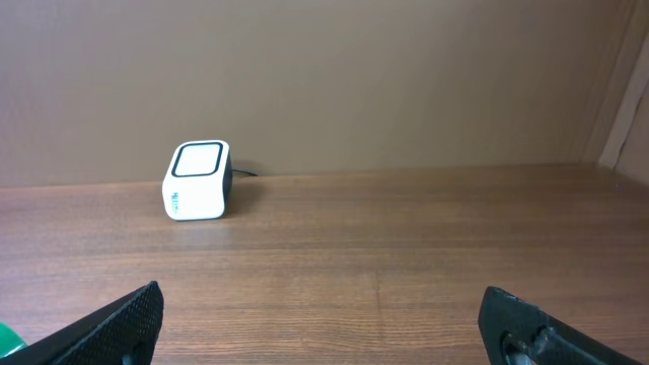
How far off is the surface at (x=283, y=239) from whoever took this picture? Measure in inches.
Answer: about 17.4in
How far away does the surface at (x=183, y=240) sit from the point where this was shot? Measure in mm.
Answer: about 450mm
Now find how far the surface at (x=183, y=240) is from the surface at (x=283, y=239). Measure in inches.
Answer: about 5.5in
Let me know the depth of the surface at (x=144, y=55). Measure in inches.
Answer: about 21.4in
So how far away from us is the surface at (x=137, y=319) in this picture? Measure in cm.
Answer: about 8.2cm
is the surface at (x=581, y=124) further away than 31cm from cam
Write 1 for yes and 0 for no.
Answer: 1
